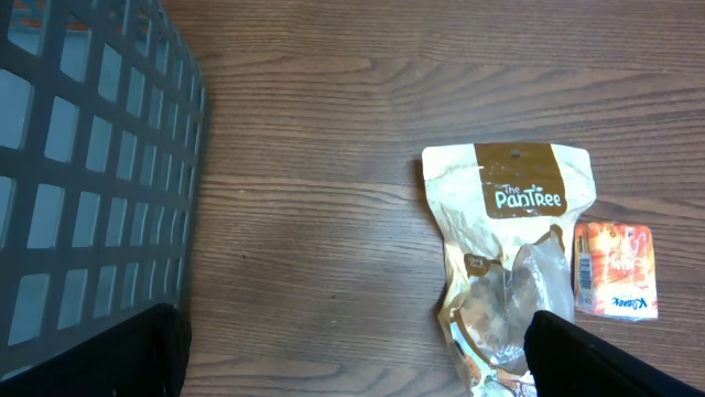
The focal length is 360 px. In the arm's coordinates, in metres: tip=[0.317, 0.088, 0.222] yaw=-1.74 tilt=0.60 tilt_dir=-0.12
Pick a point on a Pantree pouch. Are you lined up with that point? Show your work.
Pantree pouch: pixel (510, 191)
Spot straight below the gripper: (360, 273)
Offset right in the picture ≈ 0.119 m
Offset up in the picture ≈ 0.068 m
Picture right, in the arm's axes = (cos(yaw), sin(yaw)) = (cos(-1.74), sin(-1.74)) = (-0.168, -0.986)
Picture up, in the arm's axes = (-sin(yaw), cos(yaw)) = (0.986, -0.168)
Move = offset right × picture right + offset up × picture up = 0.119 × (-0.168, -0.986) + 0.068 × (0.986, -0.168) = (0.047, -0.129) m
New position = tip + move = (0.317, 0.088) + (0.047, -0.129) = (0.364, -0.041) m
Length of the move = √(0.047² + (-0.129)²) = 0.137 m
Lined up (within 0.02 m)? 0.137 ≥ 0.02, so no
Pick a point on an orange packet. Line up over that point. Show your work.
Orange packet: pixel (613, 260)
Spot straight below the gripper: (360, 273)
Offset right in the picture ≈ 0.209 m
Offset up in the picture ≈ 0.014 m
Picture right, in the arm's axes = (cos(yaw), sin(yaw)) = (cos(-1.74), sin(-1.74)) = (-0.168, -0.986)
Picture up, in the arm's axes = (-sin(yaw), cos(yaw)) = (0.986, -0.168)
Move = offset right × picture right + offset up × picture up = 0.209 × (-0.168, -0.986) + 0.014 × (0.986, -0.168) = (-0.021, -0.208) m
New position = tip + move = (0.317, 0.088) + (-0.021, -0.208) = (0.296, -0.120) m
Length of the move = √((-0.021)² + (-0.208)²) = 0.209 m
Lined up to begin with (within 0.02 m)? 0.209 ≥ 0.02, so no
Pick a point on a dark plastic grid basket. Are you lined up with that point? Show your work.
Dark plastic grid basket: pixel (106, 109)
Spot straight below the gripper: (360, 273)
Offset right in the picture ≈ -0.125 m
Offset up in the picture ≈ 0.088 m
Picture right, in the arm's axes = (cos(yaw), sin(yaw)) = (cos(-1.74), sin(-1.74)) = (-0.168, -0.986)
Picture up, in the arm's axes = (-sin(yaw), cos(yaw)) = (0.986, -0.168)
Move = offset right × picture right + offset up × picture up = -0.125 × (-0.168, -0.986) + 0.088 × (0.986, -0.168) = (0.108, 0.108) m
New position = tip + move = (0.317, 0.088) + (0.108, 0.108) = (0.425, 0.196) m
Length of the move = √(0.108² + 0.108²) = 0.153 m
Lined up (within 0.02 m)? 0.153 ≥ 0.02, so no
